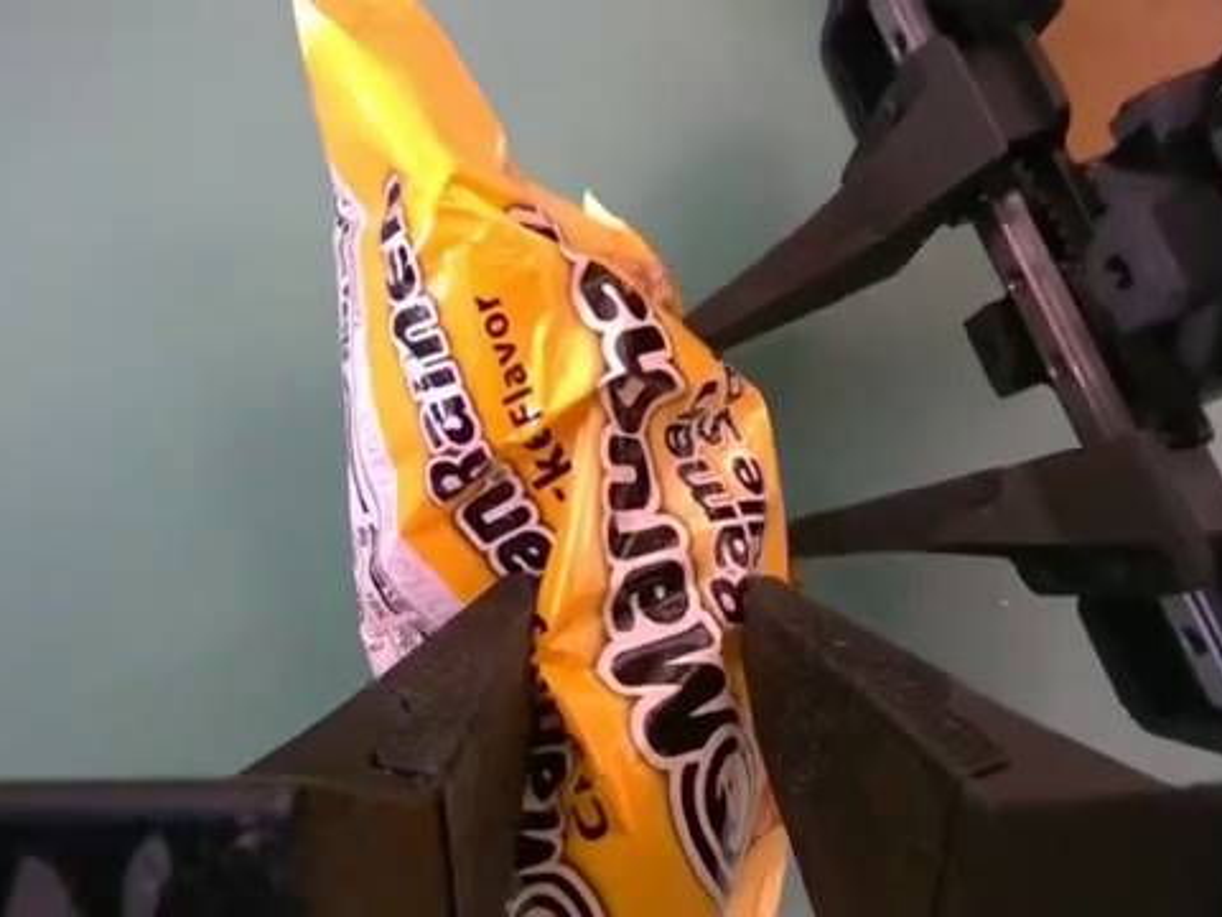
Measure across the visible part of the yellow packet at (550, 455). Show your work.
Physical size ≈ 5.8 cm
Edges: (348, 478), (771, 432)
Size in the image = √((771 - 348)² + (478 - 432)²) = 425 px
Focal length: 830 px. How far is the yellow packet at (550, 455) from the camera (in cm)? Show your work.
Depth = focal length × physical size / size in the image = 830 × 5.8 / 425 = 11.3 cm
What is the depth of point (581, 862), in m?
0.094
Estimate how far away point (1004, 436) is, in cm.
22.5
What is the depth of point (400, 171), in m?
0.105
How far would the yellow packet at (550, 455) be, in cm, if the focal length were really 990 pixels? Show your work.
Depth = focal length × physical size / size in the image = 990 × 5.8 / 425 = 13.5 cm
